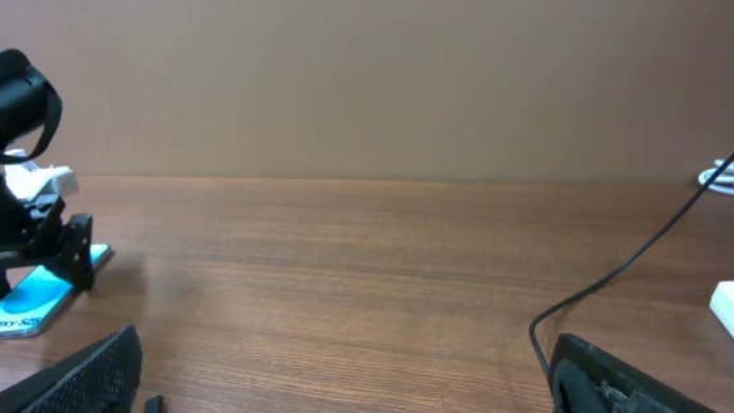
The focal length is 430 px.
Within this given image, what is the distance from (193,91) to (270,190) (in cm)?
19.2

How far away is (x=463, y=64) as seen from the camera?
54.3 cm

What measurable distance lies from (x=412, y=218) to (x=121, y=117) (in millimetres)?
499

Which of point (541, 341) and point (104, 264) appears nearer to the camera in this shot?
point (541, 341)

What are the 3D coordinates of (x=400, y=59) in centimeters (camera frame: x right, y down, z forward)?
(4.3, -19.1, 55.2)

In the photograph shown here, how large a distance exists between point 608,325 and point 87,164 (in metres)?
0.797

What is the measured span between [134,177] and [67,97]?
0.164 m

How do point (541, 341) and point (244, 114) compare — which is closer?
point (541, 341)

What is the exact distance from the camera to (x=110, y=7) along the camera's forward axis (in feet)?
1.903

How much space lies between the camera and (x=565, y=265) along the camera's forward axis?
1.383 feet

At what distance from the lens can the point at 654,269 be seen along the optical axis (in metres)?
0.409

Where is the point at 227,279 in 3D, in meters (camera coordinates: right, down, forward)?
(-0.144, 0.075, 0.431)

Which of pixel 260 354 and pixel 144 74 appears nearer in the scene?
pixel 260 354

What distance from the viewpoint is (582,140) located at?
1.853 feet

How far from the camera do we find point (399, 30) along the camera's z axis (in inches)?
21.08

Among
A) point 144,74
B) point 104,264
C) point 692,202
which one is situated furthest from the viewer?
point 144,74

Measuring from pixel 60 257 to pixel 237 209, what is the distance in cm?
23.6

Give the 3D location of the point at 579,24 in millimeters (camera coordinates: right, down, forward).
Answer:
(248, -213, 501)

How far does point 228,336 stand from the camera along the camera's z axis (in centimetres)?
35.9

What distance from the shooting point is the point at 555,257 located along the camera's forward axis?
0.434 metres

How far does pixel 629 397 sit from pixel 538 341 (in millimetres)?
288

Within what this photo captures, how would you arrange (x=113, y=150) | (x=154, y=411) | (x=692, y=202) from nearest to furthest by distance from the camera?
(x=154, y=411), (x=692, y=202), (x=113, y=150)

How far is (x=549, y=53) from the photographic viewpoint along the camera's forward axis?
1.707ft
